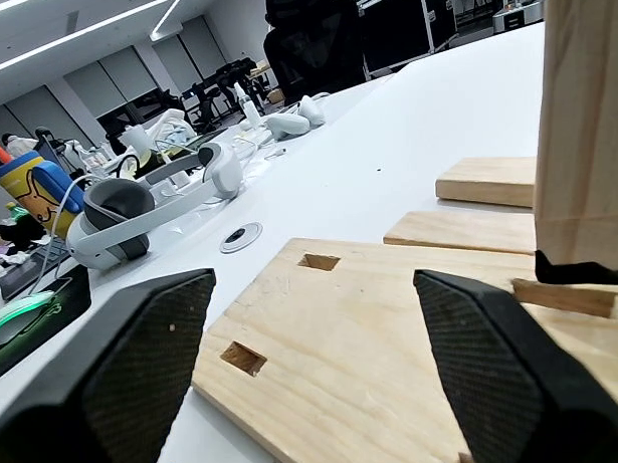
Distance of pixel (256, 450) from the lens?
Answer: ~15.0 centimeters
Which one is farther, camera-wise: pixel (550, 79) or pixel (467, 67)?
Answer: Pixel (467, 67)
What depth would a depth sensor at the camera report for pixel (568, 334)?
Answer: ~11.2 centimeters
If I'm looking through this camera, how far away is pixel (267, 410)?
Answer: ~13.9 centimeters
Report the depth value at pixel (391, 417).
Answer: ~11.4 centimeters
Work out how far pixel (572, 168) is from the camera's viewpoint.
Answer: ~9.9 centimeters
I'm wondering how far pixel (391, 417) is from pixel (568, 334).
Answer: ~7.5 centimeters
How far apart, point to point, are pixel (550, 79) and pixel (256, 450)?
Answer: ~19.4 centimeters
